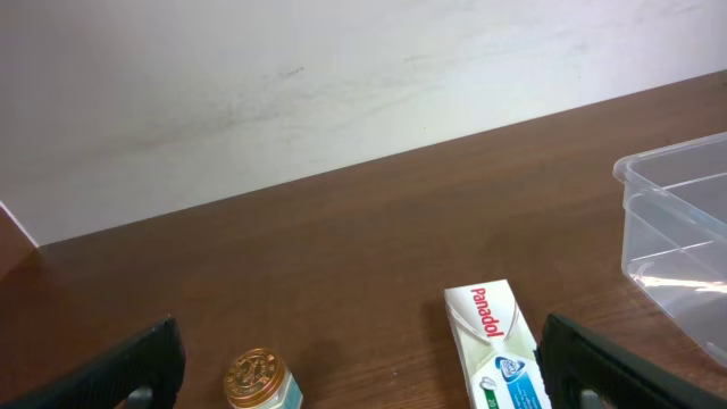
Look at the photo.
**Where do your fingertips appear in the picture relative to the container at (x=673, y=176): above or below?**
below

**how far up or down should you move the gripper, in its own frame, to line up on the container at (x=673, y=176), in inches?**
down 1.2

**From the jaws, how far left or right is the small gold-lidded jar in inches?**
left 2.5

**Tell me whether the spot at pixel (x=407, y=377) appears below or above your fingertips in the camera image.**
below

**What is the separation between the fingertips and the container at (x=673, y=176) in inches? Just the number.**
11.9

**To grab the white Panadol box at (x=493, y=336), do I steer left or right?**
right

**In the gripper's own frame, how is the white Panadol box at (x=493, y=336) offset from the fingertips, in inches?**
right 3.5, then down 4.6, then forward 4.5

